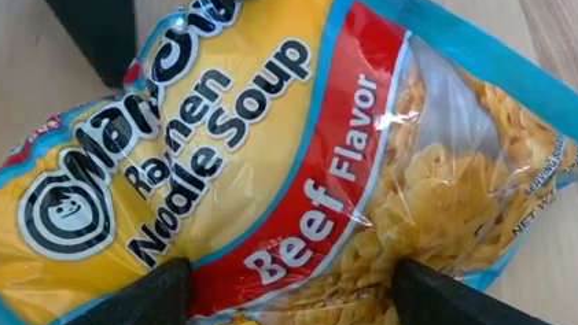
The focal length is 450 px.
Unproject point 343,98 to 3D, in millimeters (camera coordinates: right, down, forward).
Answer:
(12, -14, 101)

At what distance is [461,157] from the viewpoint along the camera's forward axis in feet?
0.339

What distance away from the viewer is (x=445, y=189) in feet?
0.331

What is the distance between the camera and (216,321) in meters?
0.097

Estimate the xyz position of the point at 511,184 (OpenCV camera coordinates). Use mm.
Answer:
(50, 5, 106)

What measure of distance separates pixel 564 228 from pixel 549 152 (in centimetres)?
2.1

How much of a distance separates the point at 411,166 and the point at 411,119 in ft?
0.035

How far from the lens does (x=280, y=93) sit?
100 millimetres

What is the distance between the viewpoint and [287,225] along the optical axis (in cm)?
9.6

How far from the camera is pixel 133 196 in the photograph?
0.096 metres

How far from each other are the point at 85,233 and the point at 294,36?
0.211 ft

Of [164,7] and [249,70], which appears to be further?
[164,7]

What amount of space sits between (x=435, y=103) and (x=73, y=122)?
84mm

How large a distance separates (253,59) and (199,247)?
44 millimetres

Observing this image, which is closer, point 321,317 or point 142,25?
point 321,317

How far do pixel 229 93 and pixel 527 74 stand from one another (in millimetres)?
77

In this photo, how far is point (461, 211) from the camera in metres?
0.102

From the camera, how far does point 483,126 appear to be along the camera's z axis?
0.351 ft

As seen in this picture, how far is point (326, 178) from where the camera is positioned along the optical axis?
3.83 inches

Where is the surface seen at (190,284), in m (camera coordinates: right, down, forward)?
(-0.023, 0.028, 0.099)

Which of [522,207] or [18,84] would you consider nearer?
[522,207]
